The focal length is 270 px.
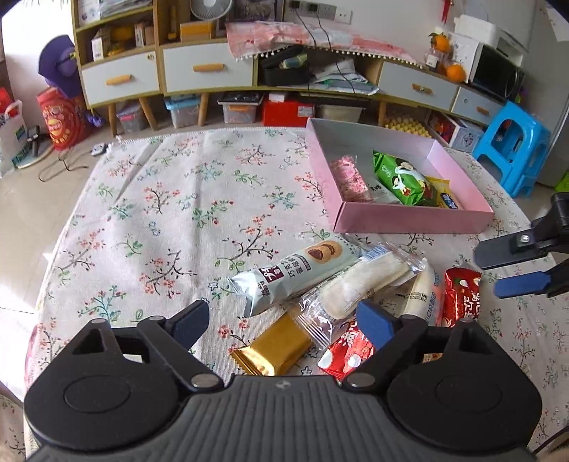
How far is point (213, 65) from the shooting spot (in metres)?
0.847

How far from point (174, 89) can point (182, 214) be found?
3.017 feet

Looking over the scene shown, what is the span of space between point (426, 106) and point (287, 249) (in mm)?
1283

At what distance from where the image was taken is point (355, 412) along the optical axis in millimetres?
49

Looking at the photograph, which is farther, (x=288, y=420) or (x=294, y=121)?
(x=294, y=121)

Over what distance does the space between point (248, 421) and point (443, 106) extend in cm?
152.0

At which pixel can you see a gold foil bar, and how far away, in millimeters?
[277, 348], 192 millimeters

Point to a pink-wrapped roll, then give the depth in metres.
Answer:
[350,174], 0.296 metres

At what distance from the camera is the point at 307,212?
0.996 ft

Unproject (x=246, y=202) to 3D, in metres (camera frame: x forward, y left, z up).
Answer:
(0.305, 0.042, 0.046)

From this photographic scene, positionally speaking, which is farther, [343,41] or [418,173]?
[343,41]

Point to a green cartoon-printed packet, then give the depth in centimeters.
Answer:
[402,177], 30.5 centimeters

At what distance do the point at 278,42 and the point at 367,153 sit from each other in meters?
0.754

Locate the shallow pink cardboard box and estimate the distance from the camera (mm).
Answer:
(408, 216), 273 mm

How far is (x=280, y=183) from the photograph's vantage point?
334 mm

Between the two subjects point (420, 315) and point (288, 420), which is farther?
point (420, 315)

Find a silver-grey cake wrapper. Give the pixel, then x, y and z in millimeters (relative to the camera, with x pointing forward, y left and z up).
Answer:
(292, 277), at (214, -8, -29)

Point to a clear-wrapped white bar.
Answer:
(362, 284)

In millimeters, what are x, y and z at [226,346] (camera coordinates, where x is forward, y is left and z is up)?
(199, 45, -85)

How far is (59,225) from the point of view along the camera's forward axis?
66.8 cm

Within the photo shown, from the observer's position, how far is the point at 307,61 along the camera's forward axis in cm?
88.2

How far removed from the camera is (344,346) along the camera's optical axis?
18.5 cm

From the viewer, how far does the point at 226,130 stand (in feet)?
1.329
